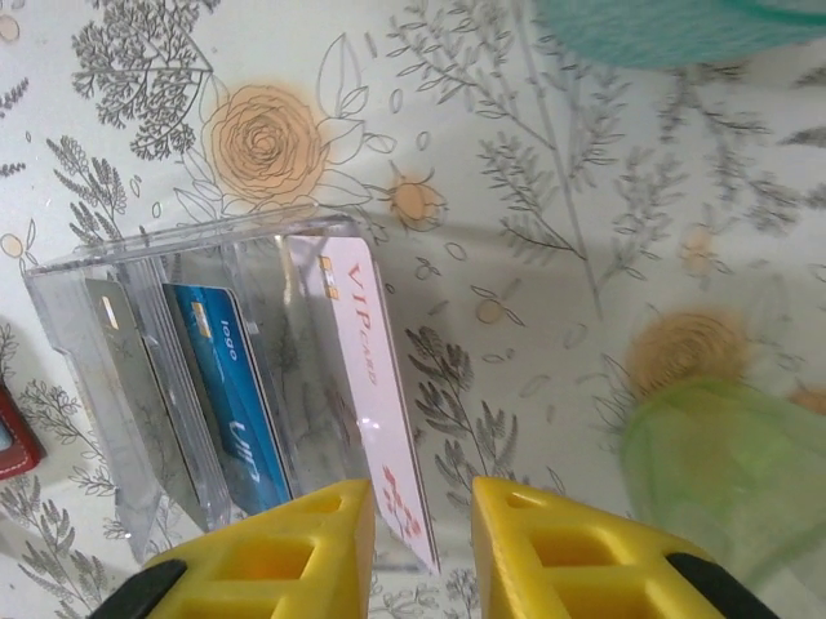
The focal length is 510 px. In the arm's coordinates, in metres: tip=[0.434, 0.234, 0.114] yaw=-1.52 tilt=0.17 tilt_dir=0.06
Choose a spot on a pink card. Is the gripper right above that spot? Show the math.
Pink card: at (377, 392)
Where the gripper would land: (419, 333)
Error right in the picture ≈ -0.012 m
Error up in the picture ≈ 0.005 m (measured parallel to the ground, though from here the point appears below the landing spot)
Picture right, in the arm's axes = (cos(yaw), sin(yaw)) = (cos(-1.52), sin(-1.52)) = (0.051, -0.999)
Picture up, in the arm's axes = (-sin(yaw), cos(yaw)) = (0.999, 0.051)
Move = error right × picture right + error up × picture up = -0.012 × (0.051, -0.999) + 0.005 × (0.999, 0.051) = (0.004, 0.012) m
Target = tip + move = (0.434, 0.234) + (0.004, 0.012) = (0.438, 0.246) m
Distance to move = √(0.004² + 0.012²) = 0.013 m
Lined up (within 0.02 m)? 0.013 < 0.02, so yes
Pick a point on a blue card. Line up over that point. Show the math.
Blue card: at (256, 480)
Where the gripper would land: (419, 333)
Error right in the picture ≈ -0.053 m
Error up in the picture ≈ -0.034 m
Picture right, in the arm's axes = (cos(yaw), sin(yaw)) = (cos(-1.52), sin(-1.52)) = (0.051, -0.999)
Picture up, in the arm's axes = (-sin(yaw), cos(yaw)) = (0.999, 0.051)
Move = error right × picture right + error up × picture up = -0.053 × (0.051, -0.999) + (-0.034) × (0.999, 0.051) = (-0.037, 0.051) m
Target = tip + move = (0.434, 0.234) + (-0.037, 0.051) = (0.397, 0.285) m
Distance to move = √((-0.037)² + 0.051²) = 0.063 m
Lined up already (within 0.02 m)? 0.063 ≥ 0.02, so no
